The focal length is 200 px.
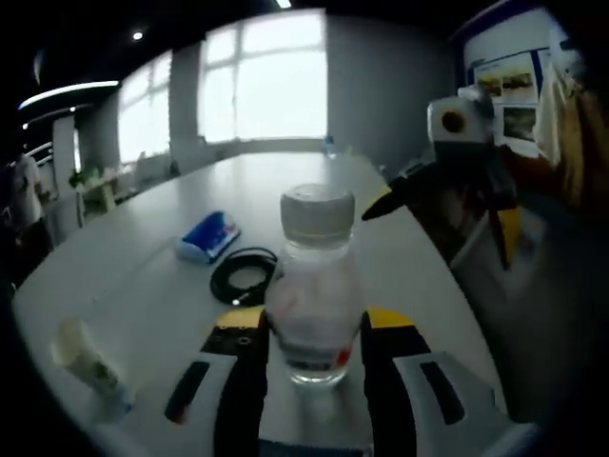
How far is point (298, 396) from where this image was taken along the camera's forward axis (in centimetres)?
13.0

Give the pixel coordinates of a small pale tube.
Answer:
[86,360]

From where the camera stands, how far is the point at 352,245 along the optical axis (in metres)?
0.369

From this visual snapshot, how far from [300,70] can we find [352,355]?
8.114 ft

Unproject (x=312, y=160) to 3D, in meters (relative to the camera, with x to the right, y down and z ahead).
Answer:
(0.002, -0.435, 1.353)

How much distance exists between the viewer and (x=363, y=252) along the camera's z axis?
344mm

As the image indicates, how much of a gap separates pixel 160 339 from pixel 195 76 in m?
3.068

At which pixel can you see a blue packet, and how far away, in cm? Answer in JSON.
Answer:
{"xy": [207, 235], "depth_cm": 34.9}

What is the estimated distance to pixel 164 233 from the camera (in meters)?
0.391

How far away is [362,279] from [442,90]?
2.459m

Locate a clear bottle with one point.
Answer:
(314,305)

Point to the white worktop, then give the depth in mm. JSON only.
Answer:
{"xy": [143, 258], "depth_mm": 296}

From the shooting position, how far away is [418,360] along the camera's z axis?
5.1cm

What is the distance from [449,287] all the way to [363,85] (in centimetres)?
220.5

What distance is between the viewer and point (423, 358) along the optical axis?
51 mm

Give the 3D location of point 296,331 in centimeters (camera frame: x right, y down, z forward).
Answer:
(-0.8, 5.5, 9.2)

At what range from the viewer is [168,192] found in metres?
0.718

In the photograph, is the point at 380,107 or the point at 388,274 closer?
the point at 388,274

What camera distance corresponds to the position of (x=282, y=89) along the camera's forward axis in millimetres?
1922

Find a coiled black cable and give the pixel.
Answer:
[242,275]

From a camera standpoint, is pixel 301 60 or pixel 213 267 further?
pixel 301 60

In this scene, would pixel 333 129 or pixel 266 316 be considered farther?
pixel 333 129
